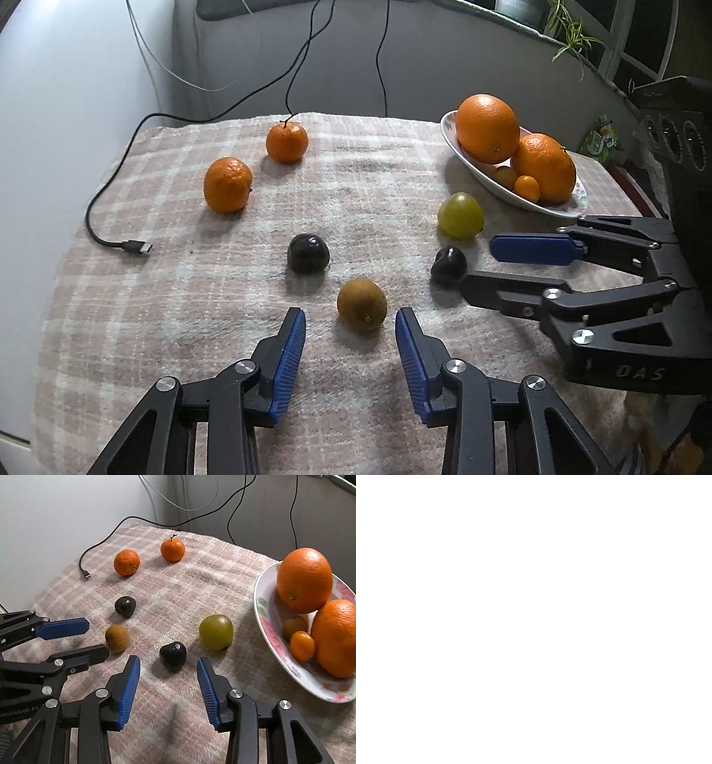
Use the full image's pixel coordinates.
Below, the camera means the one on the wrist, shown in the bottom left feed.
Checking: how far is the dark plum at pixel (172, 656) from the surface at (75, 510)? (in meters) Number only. 0.367
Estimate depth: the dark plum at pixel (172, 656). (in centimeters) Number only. 14.3
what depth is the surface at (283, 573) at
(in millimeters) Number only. 139
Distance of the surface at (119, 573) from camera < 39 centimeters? yes
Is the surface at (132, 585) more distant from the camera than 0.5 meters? no
